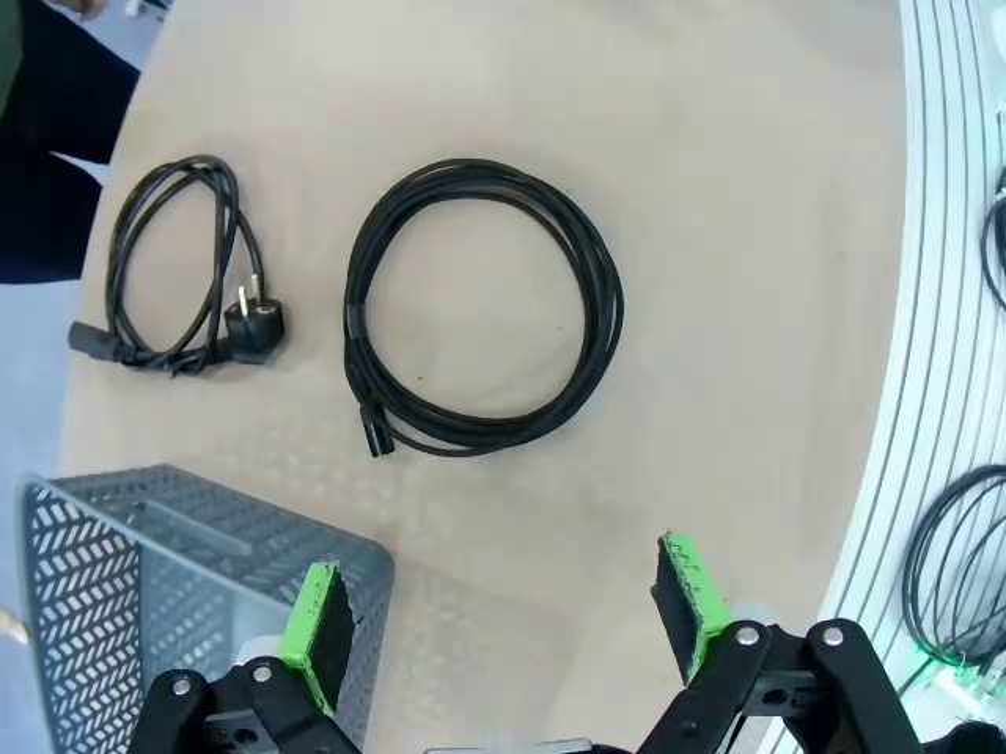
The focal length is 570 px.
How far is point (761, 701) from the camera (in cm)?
8.9
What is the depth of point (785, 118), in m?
0.307
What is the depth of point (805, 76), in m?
0.303
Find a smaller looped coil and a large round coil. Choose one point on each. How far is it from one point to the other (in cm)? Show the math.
Smaller looped coil: at (175, 267), depth ~ 34.7 cm
Large round coil: at (480, 307), depth ~ 33.1 cm
Offset in the image plane ~ 22.5 cm
Depth offset = 34.7 - 33.1 = 1.6 cm
Total distance = sqrt(offset in the image plane**2 + depth offset**2) = sqrt(22.5**2 + 1.6**2) = 22.6 cm
